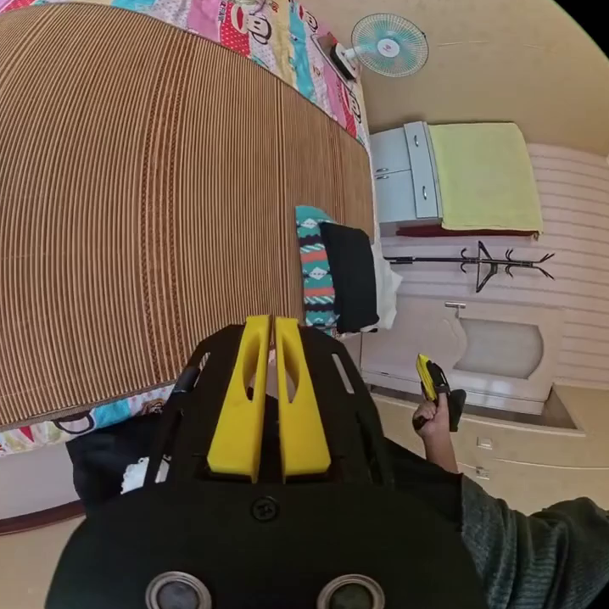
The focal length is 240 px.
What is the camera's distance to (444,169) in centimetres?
156.4

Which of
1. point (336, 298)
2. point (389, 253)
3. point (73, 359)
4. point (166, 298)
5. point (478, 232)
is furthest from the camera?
point (389, 253)

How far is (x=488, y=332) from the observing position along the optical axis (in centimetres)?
185.4

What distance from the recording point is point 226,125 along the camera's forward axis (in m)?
0.428

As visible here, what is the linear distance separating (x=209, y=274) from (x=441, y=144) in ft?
6.910

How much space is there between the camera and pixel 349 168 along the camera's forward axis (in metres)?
0.872

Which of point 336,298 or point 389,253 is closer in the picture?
point 336,298

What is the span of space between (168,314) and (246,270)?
201 millimetres

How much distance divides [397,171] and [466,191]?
1.870 ft

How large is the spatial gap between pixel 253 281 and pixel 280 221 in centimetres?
18.0

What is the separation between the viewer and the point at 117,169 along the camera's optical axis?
273mm

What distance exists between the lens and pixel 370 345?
102.04 inches

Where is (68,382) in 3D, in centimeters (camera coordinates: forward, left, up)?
(22.4, 34.1, -10.8)

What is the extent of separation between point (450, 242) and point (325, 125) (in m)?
1.627

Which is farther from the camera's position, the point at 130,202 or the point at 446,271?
the point at 446,271

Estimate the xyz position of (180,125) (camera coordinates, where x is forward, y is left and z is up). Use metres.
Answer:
(0.346, 0.223, 0.350)

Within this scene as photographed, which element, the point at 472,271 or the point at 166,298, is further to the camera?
the point at 472,271

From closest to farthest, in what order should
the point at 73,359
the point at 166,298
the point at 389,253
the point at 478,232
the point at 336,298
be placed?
the point at 73,359 < the point at 166,298 < the point at 336,298 < the point at 478,232 < the point at 389,253

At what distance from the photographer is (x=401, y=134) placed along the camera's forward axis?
1.636 meters

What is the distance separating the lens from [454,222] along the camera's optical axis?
1.619 m

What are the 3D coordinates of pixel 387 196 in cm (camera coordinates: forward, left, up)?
(180.1, -68.5, 87.6)

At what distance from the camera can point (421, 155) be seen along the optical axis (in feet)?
5.164

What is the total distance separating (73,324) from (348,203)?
90.0 cm
